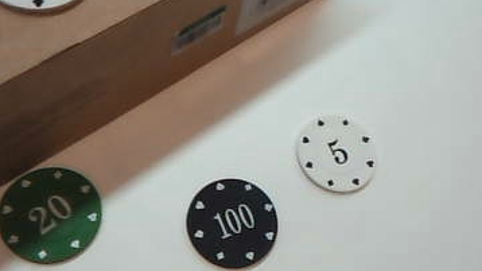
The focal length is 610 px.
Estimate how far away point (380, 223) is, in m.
0.27
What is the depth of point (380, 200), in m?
0.28
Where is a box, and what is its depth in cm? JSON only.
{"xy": [82, 57], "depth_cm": 21.1}
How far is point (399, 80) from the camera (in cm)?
30.9
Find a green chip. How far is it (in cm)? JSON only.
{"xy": [51, 213], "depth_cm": 24.1}
